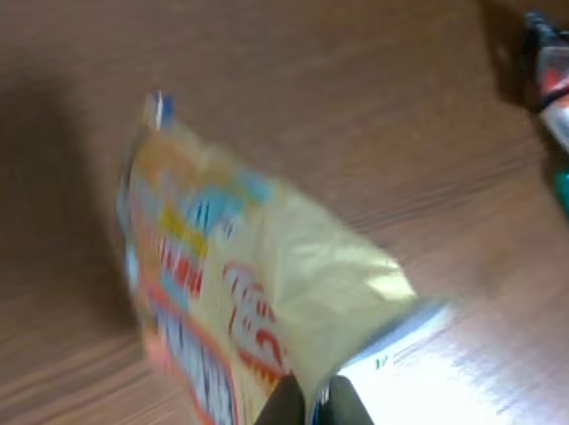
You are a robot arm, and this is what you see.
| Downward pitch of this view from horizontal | 70 degrees |
